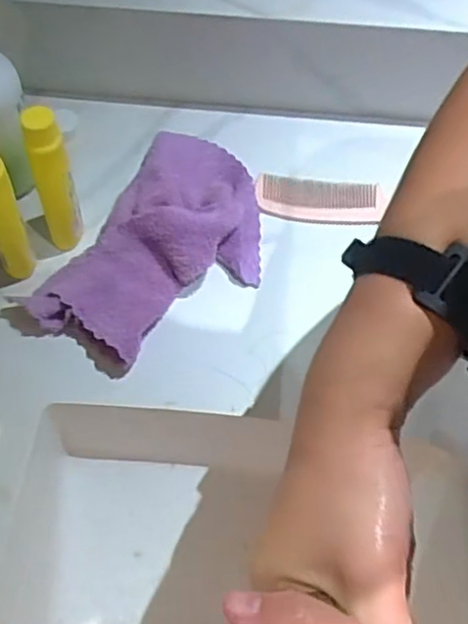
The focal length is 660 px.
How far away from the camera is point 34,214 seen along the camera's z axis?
0.636 m

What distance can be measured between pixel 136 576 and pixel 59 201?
0.321 m

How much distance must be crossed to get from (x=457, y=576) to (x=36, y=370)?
343 mm

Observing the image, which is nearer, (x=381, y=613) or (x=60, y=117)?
(x=381, y=613)

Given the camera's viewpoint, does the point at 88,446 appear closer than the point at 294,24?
Yes

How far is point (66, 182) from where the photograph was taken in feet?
1.747

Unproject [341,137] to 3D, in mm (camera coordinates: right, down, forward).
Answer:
(106, -174, 679)

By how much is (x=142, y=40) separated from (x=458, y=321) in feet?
1.491

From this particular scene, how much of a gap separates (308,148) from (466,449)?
1.068 feet

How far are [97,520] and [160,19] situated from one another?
458 millimetres

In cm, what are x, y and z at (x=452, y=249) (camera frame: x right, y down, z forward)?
(10.6, -3.0, 33.0)

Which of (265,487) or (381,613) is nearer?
(381,613)

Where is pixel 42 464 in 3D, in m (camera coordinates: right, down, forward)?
(-0.162, 0.130, 0.546)

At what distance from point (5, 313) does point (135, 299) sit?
11.2 cm

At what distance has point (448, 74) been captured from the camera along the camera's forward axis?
64.5 cm

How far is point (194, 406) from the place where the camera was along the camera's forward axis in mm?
512

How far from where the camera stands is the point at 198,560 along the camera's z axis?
0.550 m

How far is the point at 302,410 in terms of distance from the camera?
0.347m

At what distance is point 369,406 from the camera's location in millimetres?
323

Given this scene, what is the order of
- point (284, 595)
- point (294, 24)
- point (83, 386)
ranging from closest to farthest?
point (284, 595)
point (83, 386)
point (294, 24)

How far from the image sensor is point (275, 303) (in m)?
0.566

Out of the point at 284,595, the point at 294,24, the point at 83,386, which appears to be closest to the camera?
the point at 284,595

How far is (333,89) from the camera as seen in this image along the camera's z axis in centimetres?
67.7
